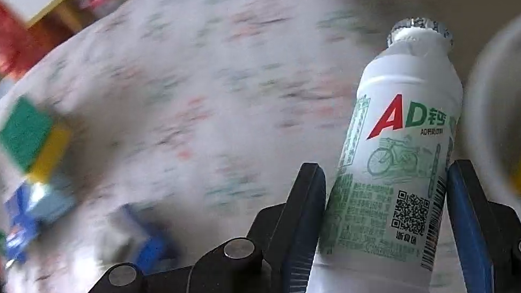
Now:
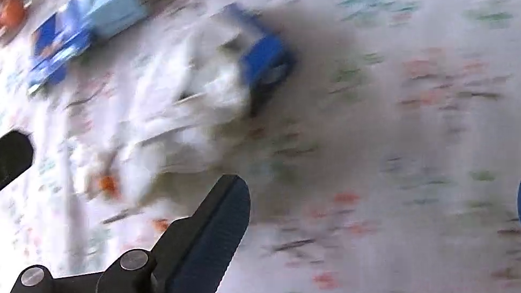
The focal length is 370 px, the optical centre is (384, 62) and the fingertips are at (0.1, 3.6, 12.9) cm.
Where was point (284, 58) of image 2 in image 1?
[167, 253]
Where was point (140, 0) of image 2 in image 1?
[67, 192]
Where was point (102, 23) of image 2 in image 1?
[44, 214]
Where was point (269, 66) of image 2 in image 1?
[157, 260]
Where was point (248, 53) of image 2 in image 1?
[140, 253]
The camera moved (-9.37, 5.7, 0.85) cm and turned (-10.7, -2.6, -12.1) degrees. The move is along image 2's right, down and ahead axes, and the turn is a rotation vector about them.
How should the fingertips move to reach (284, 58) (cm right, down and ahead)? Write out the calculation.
Same point in image 1: (167, 253)
Lens distortion: too large to triangulate
Depth ≈ 20.2 cm
Right of the camera = (x - centre x) · depth / focal length = (284 - 384) · 20.2 / 370 = -5.5 cm
Down from the camera = (y - centre y) · depth / focal length = (58 - 62) · 20.2 / 370 = -0.2 cm
From the fingertips = (right, down, depth) - fingertips = (-5.5, -0.2, 20.2) - (0.1, 3.6, 12.9) = (-5.6, -3.8, 7.3) cm
Between the fingers? no
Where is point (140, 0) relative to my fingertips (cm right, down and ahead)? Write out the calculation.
Same point in image 1: (67, 192)
Lens distortion: too large to triangulate
Depth ≈ 23.2 cm
Right of the camera ≈ -18.3 cm
Down from the camera ≈ -4.7 cm
From the fingertips = (right, down, depth) - fingertips = (-18.3, -4.7, 23.2) - (0.1, 3.6, 12.9) = (-18.4, -8.3, 10.3) cm
Between the fingers? no
